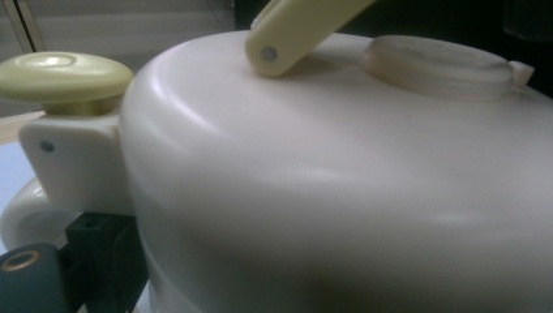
<question>Is the point at (x=115, y=17) farther from the camera than the point at (x=14, y=162), or is it the other way around? Return JSON.</question>
<answer>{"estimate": "point at (x=115, y=17)"}</answer>
<question>What's the length of the vector from the point at (x=73, y=13) to the point at (x=158, y=44), in cm? Return JSON.</question>
<answer>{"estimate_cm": 32.0}</answer>
<question>is the point at (x=73, y=13) nearer to camera compared to the point at (x=158, y=44)
Return JSON.</question>
<answer>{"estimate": true}</answer>
<question>If I drew a straight line from the point at (x=14, y=162) to the point at (x=106, y=17), how long would it be, in cm? Return JSON.</question>
<answer>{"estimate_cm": 116.6}</answer>
<question>depth from camera for the point at (x=118, y=41)
Give it in cm. Return JSON.</question>
<answer>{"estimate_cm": 116.1}</answer>
<question>Tell me how far into the scene the point at (x=106, y=17) sits, measured from the camera. Give it in cm. Return JSON.</question>
<answer>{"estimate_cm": 109.9}</answer>
<question>Give me the depth of the point at (x=251, y=18). Give it in cm. Return JSON.</question>
<answer>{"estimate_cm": 116.1}</answer>
